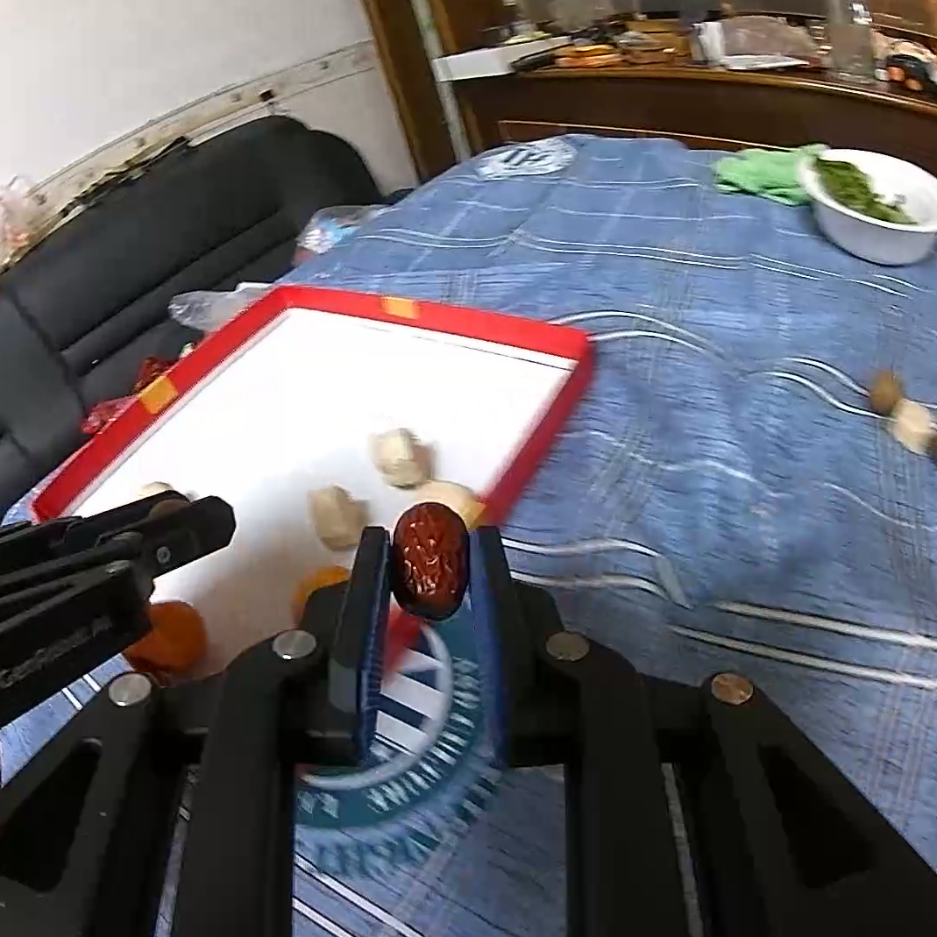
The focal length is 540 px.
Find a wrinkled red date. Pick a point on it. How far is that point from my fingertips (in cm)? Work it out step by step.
Where the fingertips would meet: at (429, 557), depth ≈ 12.9 cm
Wrinkled red date: at (429, 559), depth ≈ 11.2 cm
Ahead = object depth − fingertip depth = 11.2 − 12.9 = -1.7 cm
Right of the fingertips ≈ 0.0 cm
Down from the fingertips ≈ -0.4 cm
Distance = √(ahead² + right² + down²) = √((-1.7)² + 0.0² + (-0.4)²) = 1.7 cm
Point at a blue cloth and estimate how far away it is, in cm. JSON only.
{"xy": [826, 577], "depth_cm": 14.6}
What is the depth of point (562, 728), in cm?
6.4
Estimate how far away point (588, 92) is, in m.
0.773
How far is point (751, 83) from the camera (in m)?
0.544
